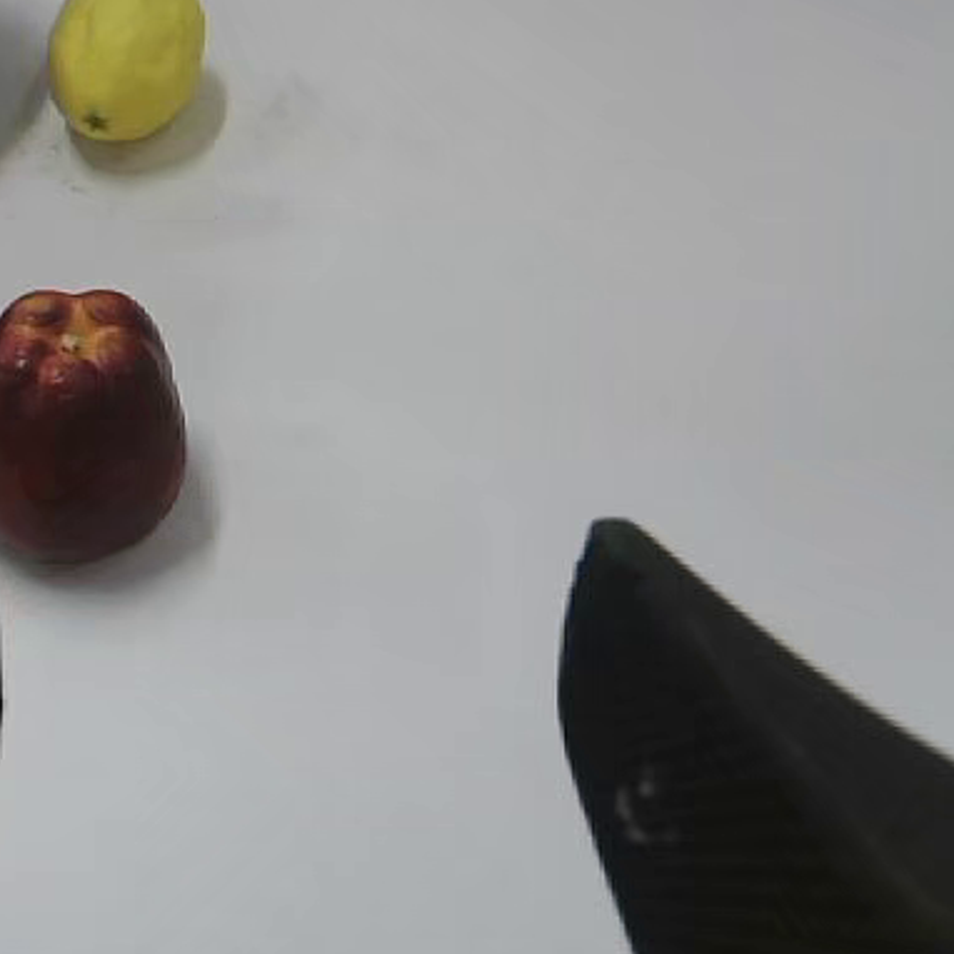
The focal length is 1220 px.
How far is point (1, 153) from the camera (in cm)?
49.1
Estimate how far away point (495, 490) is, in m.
0.399
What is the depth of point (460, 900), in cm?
32.1
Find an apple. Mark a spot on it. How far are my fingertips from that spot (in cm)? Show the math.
Where the fingertips would meet: at (288, 631), depth ≈ 12.1 cm
Apple: at (63, 420), depth ≈ 33.0 cm
Ahead = object depth - fingertip depth = 33.0 - 12.1 = 20.9 cm
Right of the fingertips ≈ -6.3 cm
Down from the fingertips ≈ -1.3 cm
Distance = √(ahead² + right² + down²) = √(20.9² + (-6.3)² + (-1.3)²) = 21.9 cm
